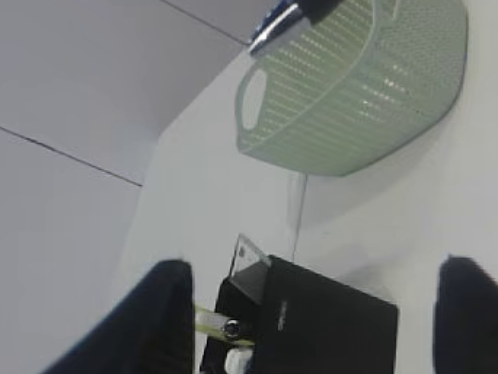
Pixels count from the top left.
**Current distance from fingertips to the pen holder at (322, 364)? No need to be exact.**
~13 inches

**how far the sage-green woven-pattern plastic basket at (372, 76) from gripper fingers
No need to be exact.**
~15 inches

